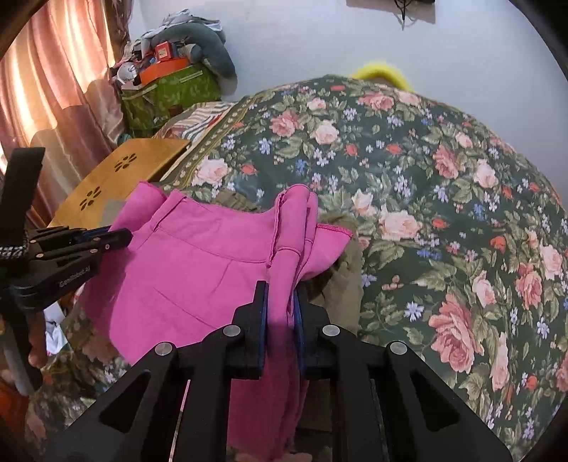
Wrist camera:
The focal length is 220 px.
**What is the depth value of point <157, 174>? Roughly is fine. Tell me briefly.**
41 centimeters.

**Please compare point <207, 282> and point <436, 211> and say which is nearer to the camera. Answer in a sentence.**
It's point <207, 282>.

**Point <185, 177> and point <299, 73>: which of them is farther from the lens? Answer in a sentence.**
I think point <299, 73>.

**Which lies at the greater depth: point <184, 165> or point <323, 238>? Answer in a sentence.**
Point <184, 165> is the more distant one.

**Measure the straight-line distance from point <185, 177> to point <323, 238>. Roughly is fine. Tell me briefly.**
approx 24 centimeters

**Report the point-to-point distance between point <157, 174> and point <207, 282>. Roughly is fine. Tell me briefly.**
roughly 37 centimeters

